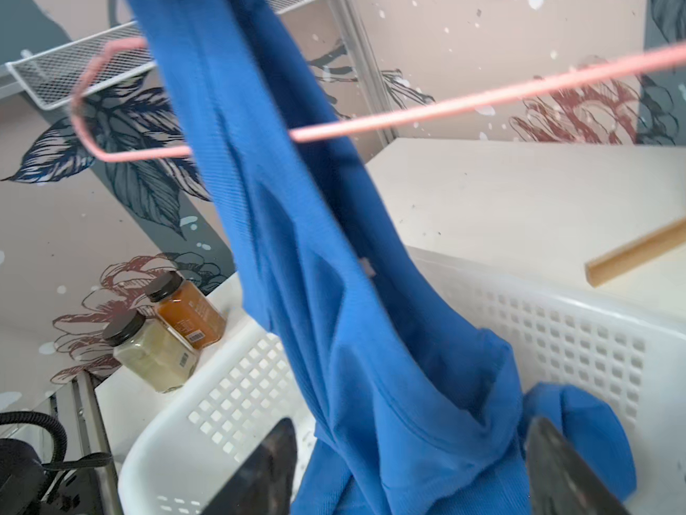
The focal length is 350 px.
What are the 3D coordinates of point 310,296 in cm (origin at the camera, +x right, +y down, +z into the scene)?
(-1.4, 1.7, 18.1)

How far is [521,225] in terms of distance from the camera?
443mm

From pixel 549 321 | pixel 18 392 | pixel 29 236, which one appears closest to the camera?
pixel 549 321

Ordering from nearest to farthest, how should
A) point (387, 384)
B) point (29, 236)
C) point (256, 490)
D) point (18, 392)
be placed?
point (256, 490)
point (387, 384)
point (29, 236)
point (18, 392)

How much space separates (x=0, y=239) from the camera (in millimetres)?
577

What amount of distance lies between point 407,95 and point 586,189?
481 millimetres

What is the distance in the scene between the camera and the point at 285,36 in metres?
0.147

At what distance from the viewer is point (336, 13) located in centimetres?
74.7

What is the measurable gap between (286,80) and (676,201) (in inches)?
18.12

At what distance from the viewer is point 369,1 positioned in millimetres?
707

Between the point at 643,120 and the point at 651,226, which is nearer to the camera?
the point at 651,226

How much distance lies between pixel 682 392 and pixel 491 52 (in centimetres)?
59.0

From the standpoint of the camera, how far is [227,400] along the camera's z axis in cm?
34.9

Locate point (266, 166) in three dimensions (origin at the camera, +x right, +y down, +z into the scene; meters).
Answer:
(-0.030, -0.036, 0.156)

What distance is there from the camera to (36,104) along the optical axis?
1.827 feet

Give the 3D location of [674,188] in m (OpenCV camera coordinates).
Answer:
(0.408, -0.079, 0.364)

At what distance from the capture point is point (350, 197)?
0.579ft

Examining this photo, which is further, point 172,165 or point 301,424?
point 172,165

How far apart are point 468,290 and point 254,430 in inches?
9.20

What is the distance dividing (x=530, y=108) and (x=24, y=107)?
0.765 m

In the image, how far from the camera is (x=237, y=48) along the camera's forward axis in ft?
0.458

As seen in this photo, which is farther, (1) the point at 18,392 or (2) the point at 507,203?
(1) the point at 18,392

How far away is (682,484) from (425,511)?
14.3 centimetres
